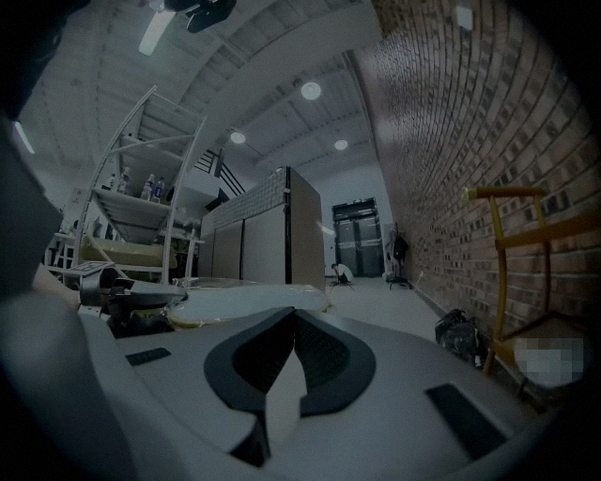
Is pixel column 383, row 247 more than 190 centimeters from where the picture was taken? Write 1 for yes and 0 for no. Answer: 1
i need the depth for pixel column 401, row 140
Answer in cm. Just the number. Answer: 155
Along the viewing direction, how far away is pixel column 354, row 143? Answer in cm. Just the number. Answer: 533
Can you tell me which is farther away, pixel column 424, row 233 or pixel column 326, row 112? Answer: pixel column 326, row 112
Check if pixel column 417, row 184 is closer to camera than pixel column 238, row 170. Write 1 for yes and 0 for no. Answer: 1
